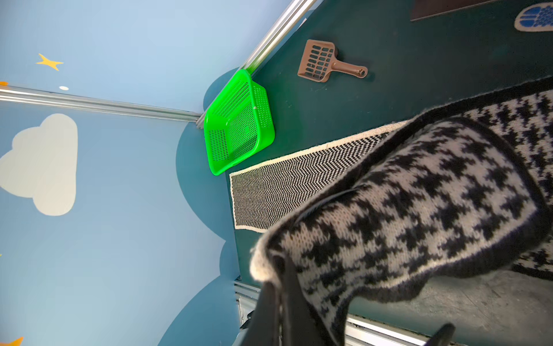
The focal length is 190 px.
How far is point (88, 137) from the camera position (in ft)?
2.208

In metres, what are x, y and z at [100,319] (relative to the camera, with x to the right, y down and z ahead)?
(-0.549, 0.447, 0.608)

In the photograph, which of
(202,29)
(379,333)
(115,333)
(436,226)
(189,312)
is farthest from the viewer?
(189,312)

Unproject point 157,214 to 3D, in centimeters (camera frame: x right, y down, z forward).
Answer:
(-46.4, 17.5, 76.1)

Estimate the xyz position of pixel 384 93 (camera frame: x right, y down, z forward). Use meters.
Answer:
(0.223, -0.139, 0.397)

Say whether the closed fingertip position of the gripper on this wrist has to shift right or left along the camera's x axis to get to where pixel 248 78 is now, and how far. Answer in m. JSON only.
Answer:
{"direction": "left", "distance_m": 0.085}

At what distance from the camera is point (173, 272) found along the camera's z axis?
755 mm

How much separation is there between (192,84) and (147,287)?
0.703 metres

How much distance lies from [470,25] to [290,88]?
1.283 feet

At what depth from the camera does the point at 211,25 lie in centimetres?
50.0

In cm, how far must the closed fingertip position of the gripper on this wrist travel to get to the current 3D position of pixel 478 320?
41.5

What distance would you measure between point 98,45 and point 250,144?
0.484 meters

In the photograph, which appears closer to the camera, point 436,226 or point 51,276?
point 436,226

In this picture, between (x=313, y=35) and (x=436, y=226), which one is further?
(x=313, y=35)

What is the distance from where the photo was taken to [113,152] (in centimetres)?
71.0

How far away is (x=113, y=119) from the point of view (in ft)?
2.399

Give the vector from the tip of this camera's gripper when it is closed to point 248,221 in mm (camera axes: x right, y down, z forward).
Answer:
(-110, 156, 680)

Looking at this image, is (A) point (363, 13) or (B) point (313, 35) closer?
(A) point (363, 13)

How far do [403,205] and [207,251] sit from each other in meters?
0.869

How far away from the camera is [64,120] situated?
645 millimetres

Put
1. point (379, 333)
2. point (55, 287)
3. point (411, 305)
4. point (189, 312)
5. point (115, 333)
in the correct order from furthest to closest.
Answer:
point (189, 312) → point (115, 333) → point (55, 287) → point (379, 333) → point (411, 305)

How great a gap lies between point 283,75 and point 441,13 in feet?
1.267

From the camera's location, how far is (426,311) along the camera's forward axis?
0.351m

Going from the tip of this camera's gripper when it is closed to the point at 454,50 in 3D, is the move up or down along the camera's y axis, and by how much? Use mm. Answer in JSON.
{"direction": "up", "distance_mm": 228}

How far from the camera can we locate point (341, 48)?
46.5cm

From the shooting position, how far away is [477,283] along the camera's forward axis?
30.2cm

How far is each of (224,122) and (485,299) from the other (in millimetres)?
862
